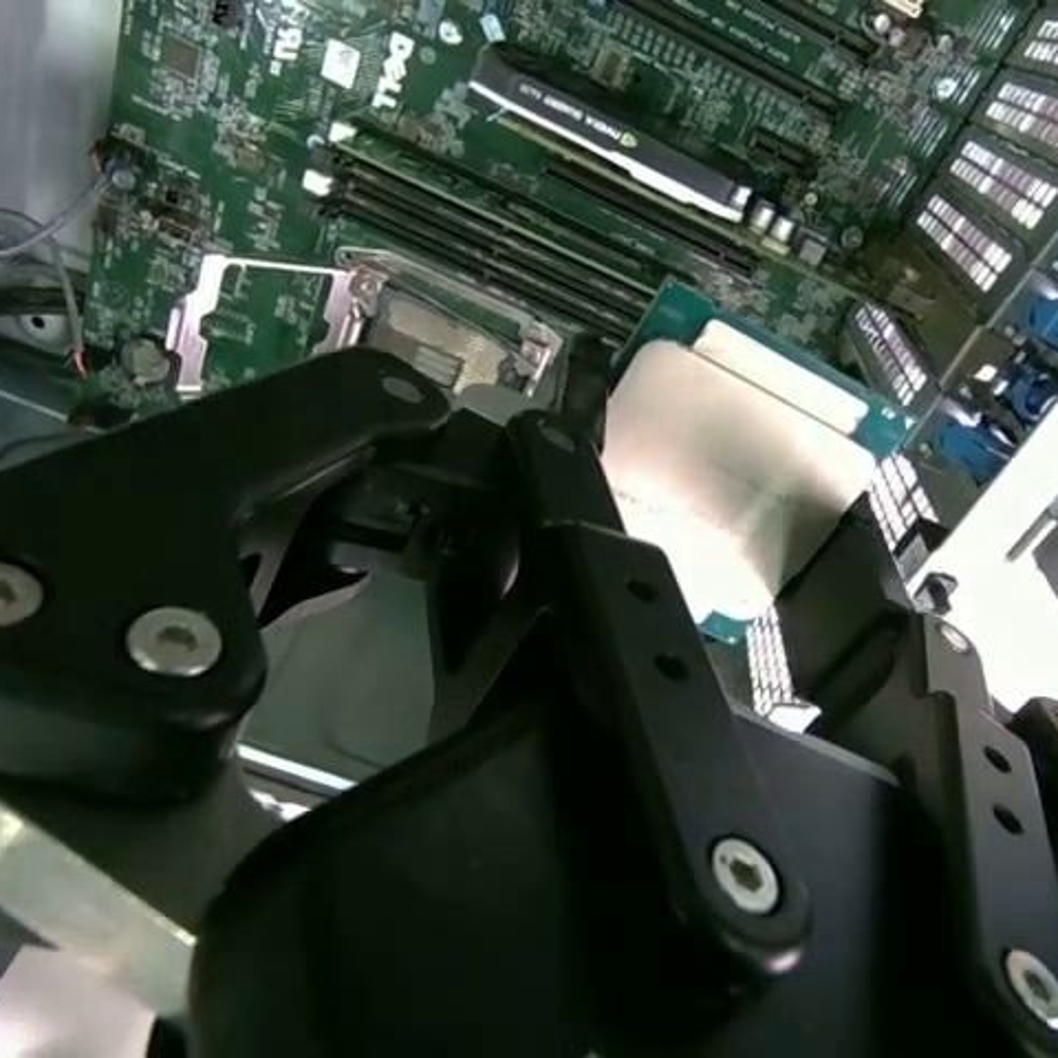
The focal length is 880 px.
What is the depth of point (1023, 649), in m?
0.478
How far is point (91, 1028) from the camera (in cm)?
40.7
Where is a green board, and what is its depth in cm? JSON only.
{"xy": [783, 93], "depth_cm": 30.5}
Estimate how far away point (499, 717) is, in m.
0.081
